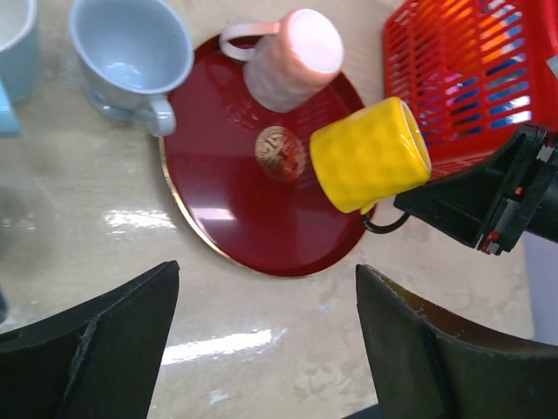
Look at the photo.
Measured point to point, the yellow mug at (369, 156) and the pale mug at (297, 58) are 0.133 m apart.
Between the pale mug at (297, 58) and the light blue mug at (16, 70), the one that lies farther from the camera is the pale mug.
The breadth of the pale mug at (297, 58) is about 0.115 m.
